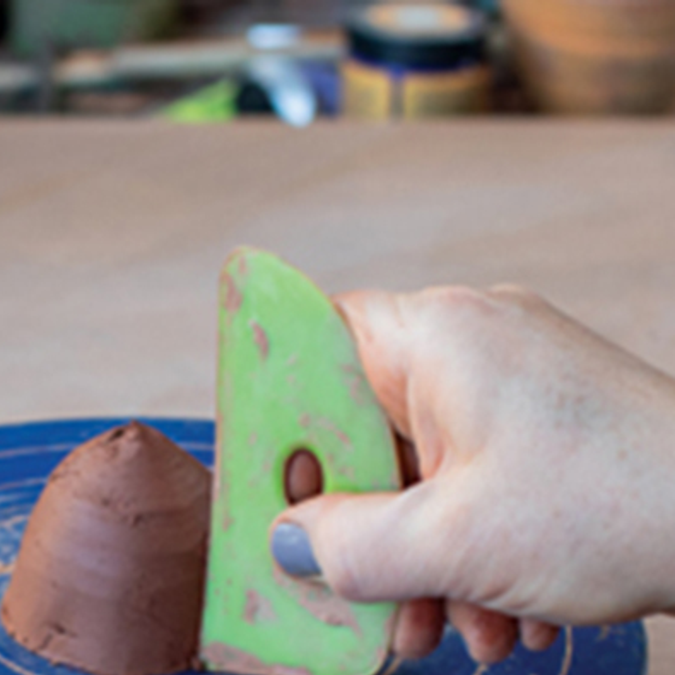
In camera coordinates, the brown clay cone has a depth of 604 mm.
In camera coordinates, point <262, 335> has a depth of 585 mm.
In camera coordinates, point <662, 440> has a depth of 549 mm.
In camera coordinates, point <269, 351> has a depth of 585 mm.
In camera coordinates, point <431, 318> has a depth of 562 mm.
